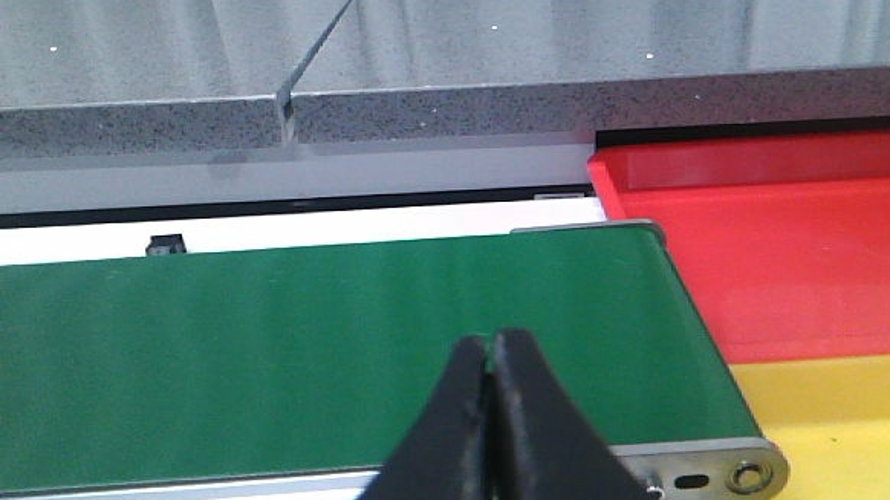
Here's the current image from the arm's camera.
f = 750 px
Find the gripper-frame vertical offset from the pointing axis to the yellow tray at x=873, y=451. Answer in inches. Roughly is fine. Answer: Move the gripper 6 inches down.
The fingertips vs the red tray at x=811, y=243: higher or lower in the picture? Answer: The fingertips are lower in the picture.
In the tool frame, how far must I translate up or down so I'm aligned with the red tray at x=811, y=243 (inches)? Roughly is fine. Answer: Move 5 inches down.
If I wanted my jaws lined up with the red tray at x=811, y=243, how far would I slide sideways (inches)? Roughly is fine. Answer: My estimate is 8 inches right.
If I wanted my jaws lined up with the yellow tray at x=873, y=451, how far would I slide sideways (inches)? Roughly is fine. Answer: My estimate is 6 inches right.
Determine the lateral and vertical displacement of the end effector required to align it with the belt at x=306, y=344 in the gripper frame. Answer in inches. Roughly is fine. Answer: Go 3 inches left and 4 inches down.
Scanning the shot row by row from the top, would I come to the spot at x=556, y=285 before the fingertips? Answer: Yes.
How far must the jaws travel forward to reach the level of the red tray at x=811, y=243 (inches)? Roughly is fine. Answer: 13 inches forward.
